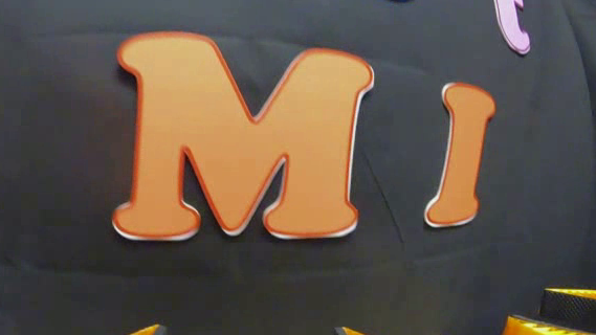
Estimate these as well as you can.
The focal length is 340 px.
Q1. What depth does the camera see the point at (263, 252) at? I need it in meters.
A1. The camera is 0.449 meters from the point at (263, 252).

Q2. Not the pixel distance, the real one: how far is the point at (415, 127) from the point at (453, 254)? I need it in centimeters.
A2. Roughly 32.2 centimeters in a straight line.

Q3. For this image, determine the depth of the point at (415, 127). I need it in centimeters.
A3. Looks like 51.2 centimeters.

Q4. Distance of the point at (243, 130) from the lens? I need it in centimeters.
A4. I'd say 40.8 centimeters.

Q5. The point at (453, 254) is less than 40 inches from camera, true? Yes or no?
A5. yes

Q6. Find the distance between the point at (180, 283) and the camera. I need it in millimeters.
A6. Roughly 405 millimeters from the viewpoint.

